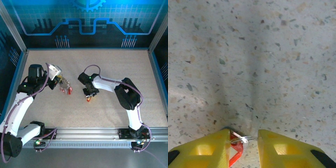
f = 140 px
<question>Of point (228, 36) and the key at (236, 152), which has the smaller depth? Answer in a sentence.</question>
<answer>It's point (228, 36).</answer>
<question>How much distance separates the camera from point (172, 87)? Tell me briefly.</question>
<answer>3.3 in, roughly.</answer>
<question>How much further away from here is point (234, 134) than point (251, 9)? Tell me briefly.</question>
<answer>Roughly 0.9 in.</answer>
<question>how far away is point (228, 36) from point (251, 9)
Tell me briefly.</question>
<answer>Around 0.7 in, point to point.</answer>
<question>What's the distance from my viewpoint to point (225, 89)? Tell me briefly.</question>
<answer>Roughly 3.4 in from the viewpoint.</answer>
